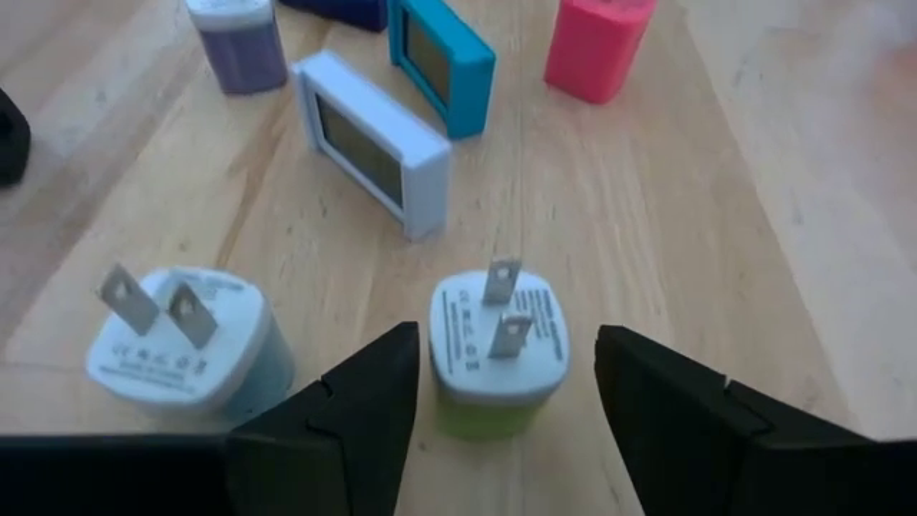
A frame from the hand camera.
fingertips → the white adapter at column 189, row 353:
6.7 centimetres
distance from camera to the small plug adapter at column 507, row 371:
9.6 centimetres
